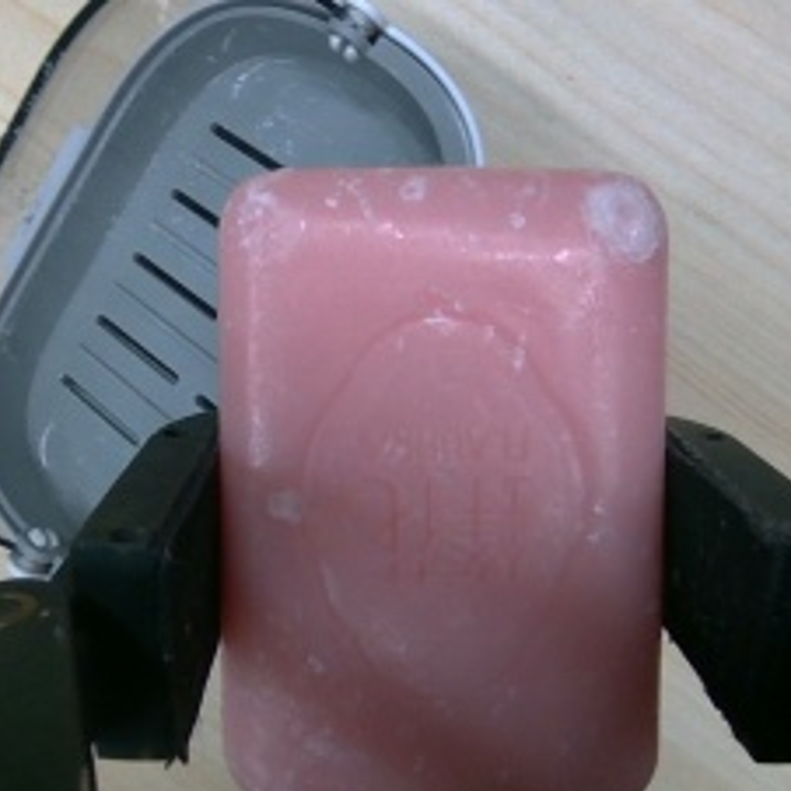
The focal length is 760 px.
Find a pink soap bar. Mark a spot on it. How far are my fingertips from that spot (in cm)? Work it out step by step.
Where the fingertips would meet: pixel (429, 463), depth ≈ 11.2 cm
Pink soap bar: pixel (446, 292), depth ≈ 7.7 cm
Ahead = object depth - fingertip depth = 7.7 - 11.2 = -3.5 cm
Right of the fingertips ≈ -0.1 cm
Down from the fingertips ≈ -1.9 cm
Total distance = √(ahead² + right² + down²) = √((-3.5)² + (-0.1)² + (-1.9)²) = 4.0 cm
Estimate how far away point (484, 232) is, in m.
0.08
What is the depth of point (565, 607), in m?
0.08
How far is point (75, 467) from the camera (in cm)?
17.3
